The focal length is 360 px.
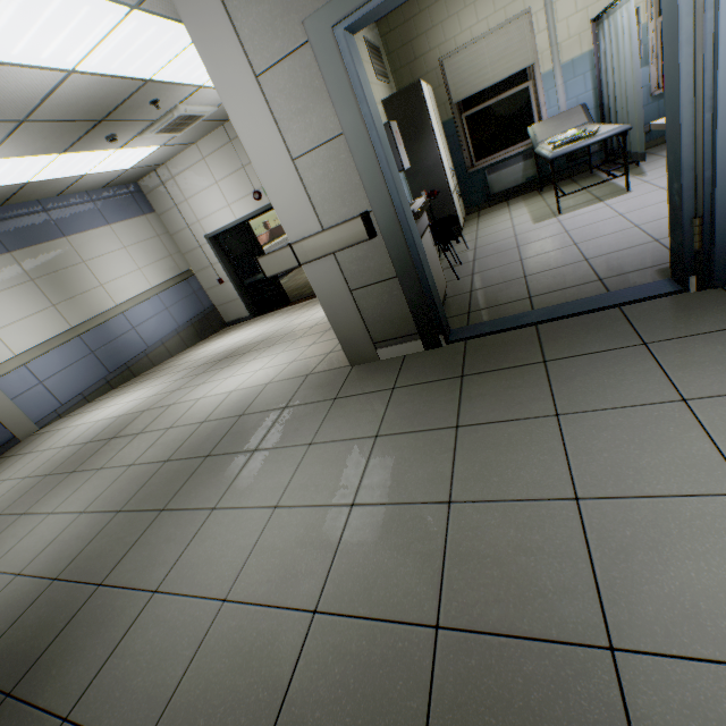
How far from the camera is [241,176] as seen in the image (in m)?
7.72

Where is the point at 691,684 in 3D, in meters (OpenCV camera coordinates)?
(0.81, 0.80, 0.90)

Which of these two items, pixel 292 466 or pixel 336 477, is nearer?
pixel 336 477

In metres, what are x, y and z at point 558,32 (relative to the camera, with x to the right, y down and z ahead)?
(2.85, -4.81, 5.28)

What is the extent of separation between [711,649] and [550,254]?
133 inches

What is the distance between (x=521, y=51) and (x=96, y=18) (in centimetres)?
550

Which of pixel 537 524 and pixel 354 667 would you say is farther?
pixel 537 524

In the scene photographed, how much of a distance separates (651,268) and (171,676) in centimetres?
365

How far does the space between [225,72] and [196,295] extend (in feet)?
25.9

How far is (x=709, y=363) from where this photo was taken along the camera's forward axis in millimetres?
1705

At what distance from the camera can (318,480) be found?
2.11 m

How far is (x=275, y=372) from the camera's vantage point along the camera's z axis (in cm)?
396

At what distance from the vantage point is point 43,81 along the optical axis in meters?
3.48

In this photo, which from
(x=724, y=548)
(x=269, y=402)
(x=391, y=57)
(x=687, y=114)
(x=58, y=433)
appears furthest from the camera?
(x=391, y=57)

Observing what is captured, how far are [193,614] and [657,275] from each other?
3439 mm

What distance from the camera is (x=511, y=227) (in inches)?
197

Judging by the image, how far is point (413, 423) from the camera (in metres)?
2.20

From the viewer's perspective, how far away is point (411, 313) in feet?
9.18

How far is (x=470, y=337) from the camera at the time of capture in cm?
279

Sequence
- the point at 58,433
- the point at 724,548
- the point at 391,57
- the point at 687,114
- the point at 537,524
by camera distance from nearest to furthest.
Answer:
the point at 724,548 → the point at 537,524 → the point at 687,114 → the point at 58,433 → the point at 391,57

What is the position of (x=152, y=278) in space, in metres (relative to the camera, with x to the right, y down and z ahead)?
(-4.83, -1.94, 8.33)

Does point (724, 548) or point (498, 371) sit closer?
point (724, 548)

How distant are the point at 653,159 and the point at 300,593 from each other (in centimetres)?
674
